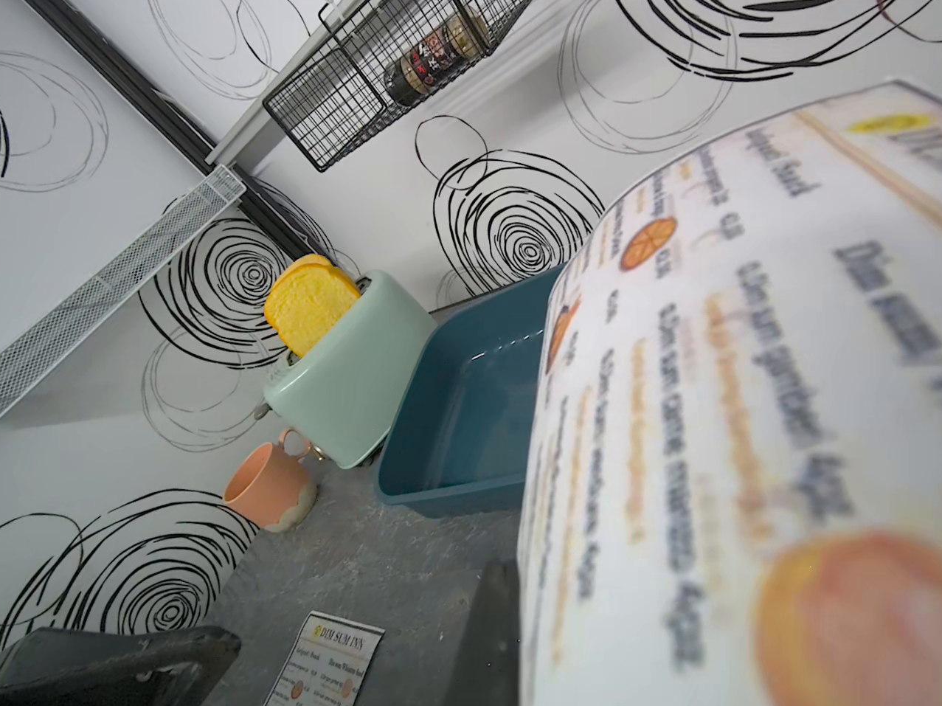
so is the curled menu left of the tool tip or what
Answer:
No.
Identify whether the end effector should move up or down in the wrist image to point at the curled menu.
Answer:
up
